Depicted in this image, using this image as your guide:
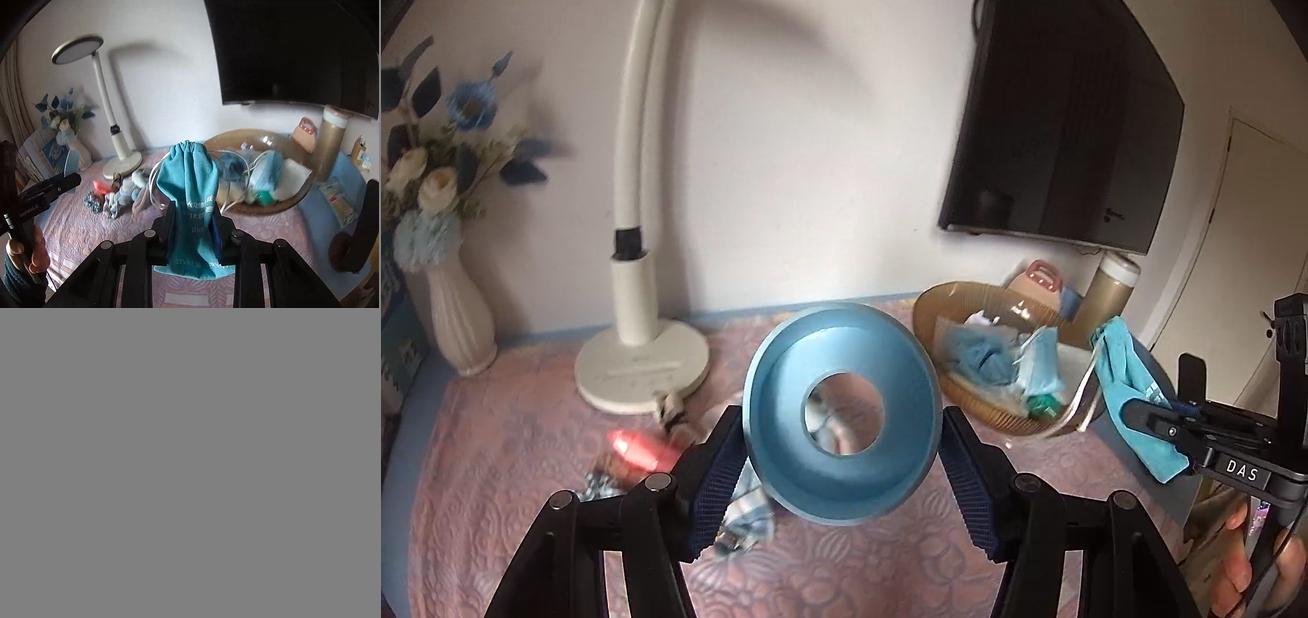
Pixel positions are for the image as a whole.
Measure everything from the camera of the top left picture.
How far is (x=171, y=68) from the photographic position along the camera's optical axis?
0.386 meters

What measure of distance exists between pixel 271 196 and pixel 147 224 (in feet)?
0.877

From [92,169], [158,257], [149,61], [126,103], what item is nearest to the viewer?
[158,257]

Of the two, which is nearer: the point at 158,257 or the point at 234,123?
the point at 158,257

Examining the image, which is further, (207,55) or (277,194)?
(207,55)

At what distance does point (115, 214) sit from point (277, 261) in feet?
1.163

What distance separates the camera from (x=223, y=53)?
0.272m

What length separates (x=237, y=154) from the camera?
0.323 metres

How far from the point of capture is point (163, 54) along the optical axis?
0.352m

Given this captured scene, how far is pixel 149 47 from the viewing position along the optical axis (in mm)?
331

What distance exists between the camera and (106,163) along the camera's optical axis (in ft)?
1.779

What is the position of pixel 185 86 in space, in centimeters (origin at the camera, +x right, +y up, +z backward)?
(-1.6, 26.5, -42.5)

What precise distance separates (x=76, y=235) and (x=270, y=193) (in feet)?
1.632

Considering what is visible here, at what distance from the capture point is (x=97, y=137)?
540 millimetres

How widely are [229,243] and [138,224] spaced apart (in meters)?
0.285

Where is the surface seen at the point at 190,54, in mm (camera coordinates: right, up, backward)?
(-1, 350, -354)

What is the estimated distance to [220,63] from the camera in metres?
0.289
